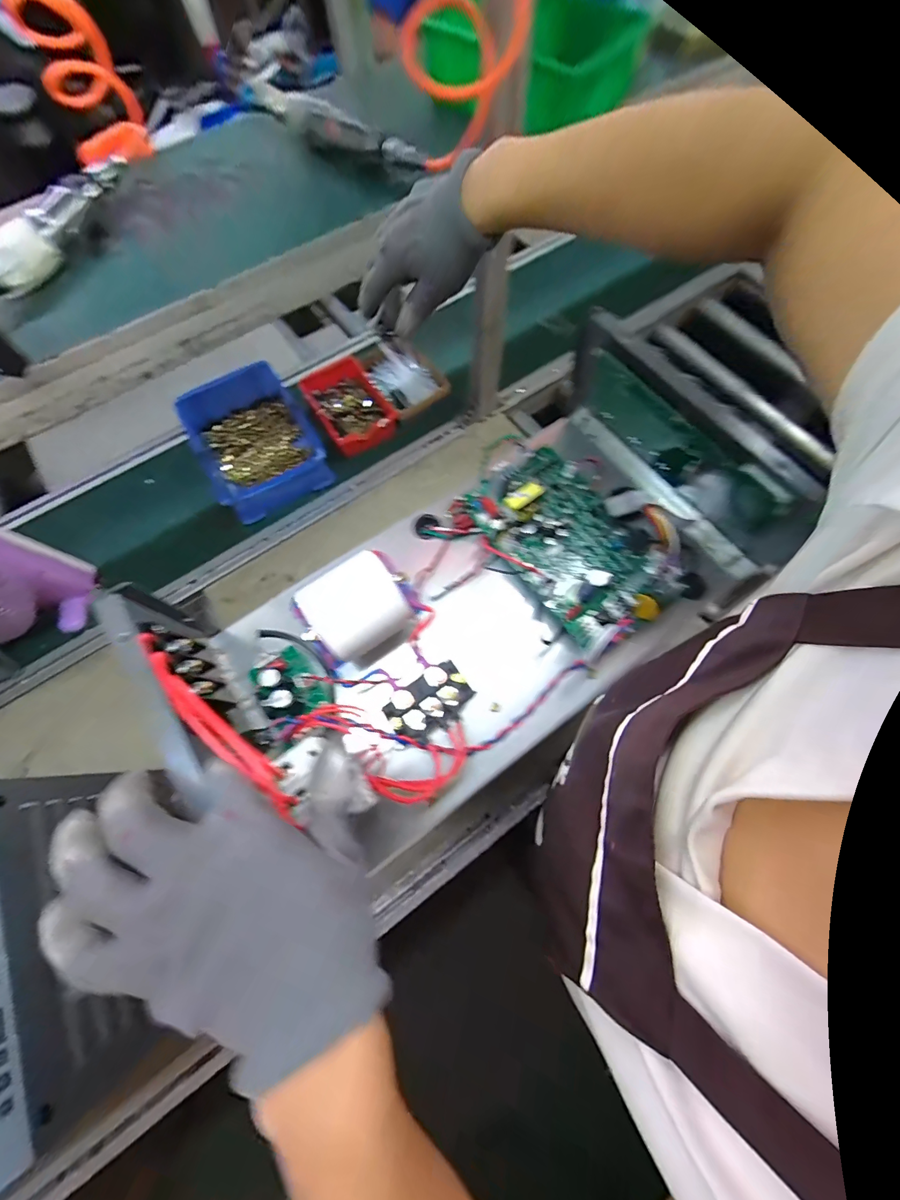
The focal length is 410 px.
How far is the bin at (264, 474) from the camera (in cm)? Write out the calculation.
Endpoints: (223, 376), (288, 507)
Actual span ≈ 28.9 cm
Span in the image = √((288 − 223)² + (507 − 376)²) = 146 px
Distance = focal length × actual span ÷ span in the image = 410 × 28.9 ÷ 146 = 81.2 cm
